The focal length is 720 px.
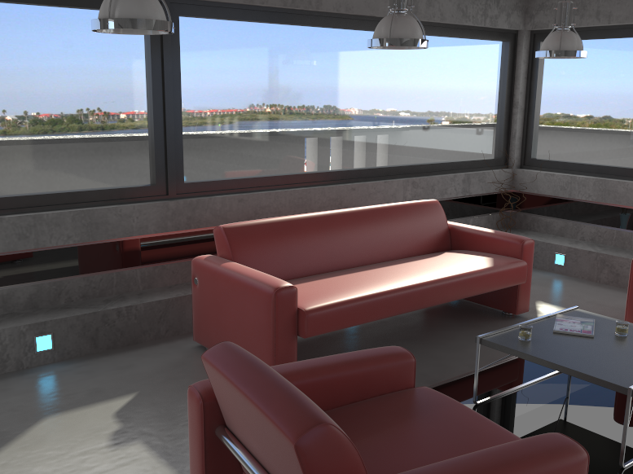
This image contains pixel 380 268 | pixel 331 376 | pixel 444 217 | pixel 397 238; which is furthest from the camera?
pixel 444 217

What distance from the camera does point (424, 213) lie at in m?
6.18

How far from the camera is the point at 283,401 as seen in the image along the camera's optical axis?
2.23 meters

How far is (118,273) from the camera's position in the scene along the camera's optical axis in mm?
5388

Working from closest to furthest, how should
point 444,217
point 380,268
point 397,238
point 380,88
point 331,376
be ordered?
point 331,376
point 380,268
point 397,238
point 444,217
point 380,88

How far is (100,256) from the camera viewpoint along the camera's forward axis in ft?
17.3

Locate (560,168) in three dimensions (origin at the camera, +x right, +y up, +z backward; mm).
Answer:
(2637, 743, -7856)

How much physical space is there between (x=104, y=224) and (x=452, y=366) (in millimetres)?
2677

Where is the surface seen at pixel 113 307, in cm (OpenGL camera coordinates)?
(-143, -50, -509)

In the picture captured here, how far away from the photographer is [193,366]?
189 inches

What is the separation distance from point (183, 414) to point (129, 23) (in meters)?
2.13

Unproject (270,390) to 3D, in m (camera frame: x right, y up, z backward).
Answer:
(-0.15, -0.49, -2.30)

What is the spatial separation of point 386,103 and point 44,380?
407cm

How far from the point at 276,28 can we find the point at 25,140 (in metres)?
2.27

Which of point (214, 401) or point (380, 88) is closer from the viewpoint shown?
point (214, 401)

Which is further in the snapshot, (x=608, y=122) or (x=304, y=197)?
(x=608, y=122)

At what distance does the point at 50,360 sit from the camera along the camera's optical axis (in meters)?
4.84

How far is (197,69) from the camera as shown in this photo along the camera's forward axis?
18.7ft

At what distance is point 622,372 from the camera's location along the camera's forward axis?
3.69 m

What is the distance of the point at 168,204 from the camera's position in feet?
18.2

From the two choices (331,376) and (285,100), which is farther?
(285,100)

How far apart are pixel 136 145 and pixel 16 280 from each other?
1.32 meters

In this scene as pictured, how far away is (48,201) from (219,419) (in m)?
2.88
